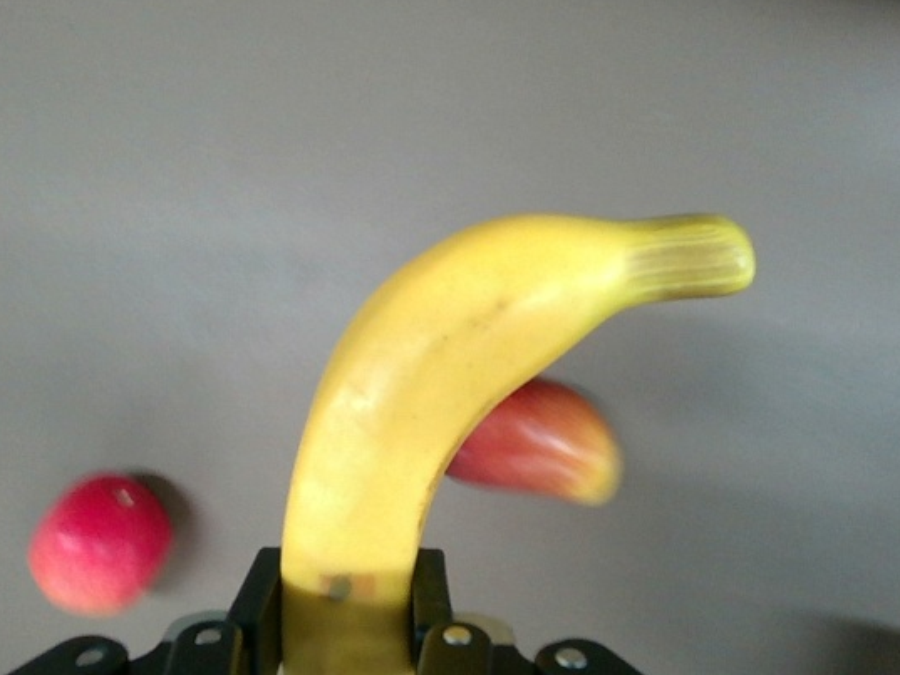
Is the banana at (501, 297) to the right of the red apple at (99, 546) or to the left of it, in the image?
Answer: right
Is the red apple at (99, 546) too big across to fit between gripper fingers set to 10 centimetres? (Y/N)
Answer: N.
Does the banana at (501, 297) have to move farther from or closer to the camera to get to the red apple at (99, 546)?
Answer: farther
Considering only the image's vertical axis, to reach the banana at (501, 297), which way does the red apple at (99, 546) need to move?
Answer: up
